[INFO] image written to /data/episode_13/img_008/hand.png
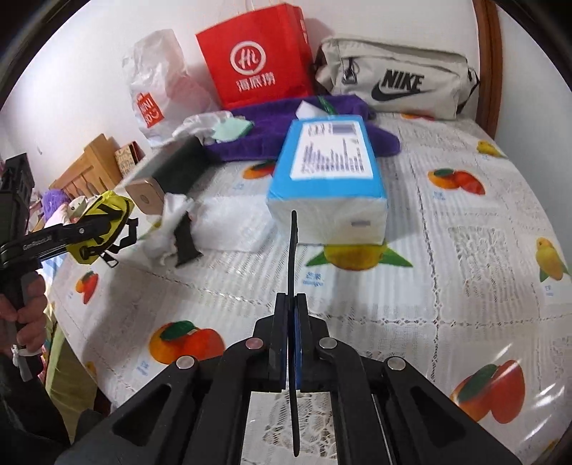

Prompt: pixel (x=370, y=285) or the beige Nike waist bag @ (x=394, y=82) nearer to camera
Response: pixel (x=370, y=285)

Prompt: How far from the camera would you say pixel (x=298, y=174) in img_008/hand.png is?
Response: 0.167 meters

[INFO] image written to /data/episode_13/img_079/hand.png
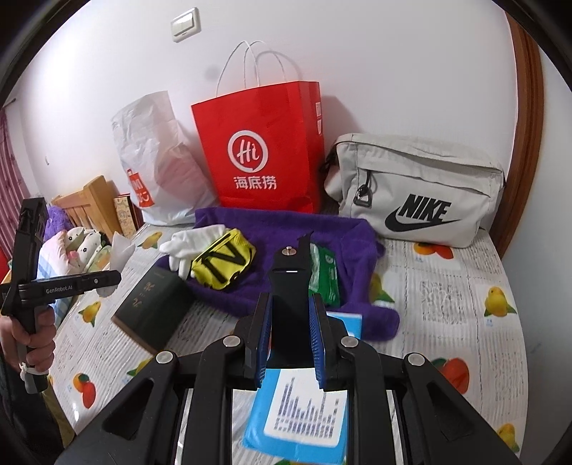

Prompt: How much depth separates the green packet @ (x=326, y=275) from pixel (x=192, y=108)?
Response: 0.050 meters

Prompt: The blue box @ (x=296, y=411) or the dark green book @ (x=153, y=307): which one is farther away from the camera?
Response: the dark green book

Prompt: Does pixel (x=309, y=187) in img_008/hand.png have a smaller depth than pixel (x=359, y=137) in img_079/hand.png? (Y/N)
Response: Y

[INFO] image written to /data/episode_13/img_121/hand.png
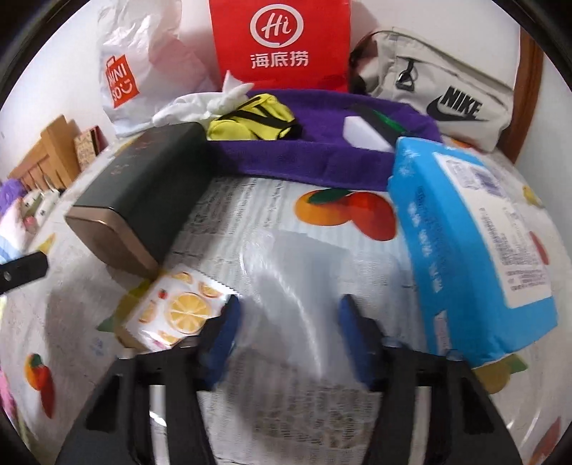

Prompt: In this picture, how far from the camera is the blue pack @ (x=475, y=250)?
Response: 0.075 meters

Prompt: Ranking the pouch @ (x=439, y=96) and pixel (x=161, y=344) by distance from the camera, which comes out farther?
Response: the pouch @ (x=439, y=96)

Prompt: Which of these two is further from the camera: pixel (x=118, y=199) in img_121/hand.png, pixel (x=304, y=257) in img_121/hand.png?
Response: pixel (x=304, y=257) in img_121/hand.png

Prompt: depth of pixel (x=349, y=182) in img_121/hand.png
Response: 0.181 meters

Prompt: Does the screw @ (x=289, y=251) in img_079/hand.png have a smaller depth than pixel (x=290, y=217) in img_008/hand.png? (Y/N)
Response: Y

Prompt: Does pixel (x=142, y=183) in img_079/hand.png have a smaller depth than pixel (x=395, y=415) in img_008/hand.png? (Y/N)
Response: N

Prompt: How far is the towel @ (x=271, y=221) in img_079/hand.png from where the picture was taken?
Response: 0.435 meters

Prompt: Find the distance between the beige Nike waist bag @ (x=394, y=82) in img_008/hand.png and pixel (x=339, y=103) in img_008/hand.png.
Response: 0.126 meters

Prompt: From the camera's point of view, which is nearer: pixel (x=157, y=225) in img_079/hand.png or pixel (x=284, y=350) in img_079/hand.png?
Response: pixel (x=284, y=350) in img_079/hand.png

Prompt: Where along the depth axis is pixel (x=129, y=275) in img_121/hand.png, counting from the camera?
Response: 0.137 meters

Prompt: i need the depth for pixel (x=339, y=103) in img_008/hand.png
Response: 0.375 meters

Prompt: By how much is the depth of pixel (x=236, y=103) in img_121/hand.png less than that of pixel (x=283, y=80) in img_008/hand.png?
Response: 0.179 meters

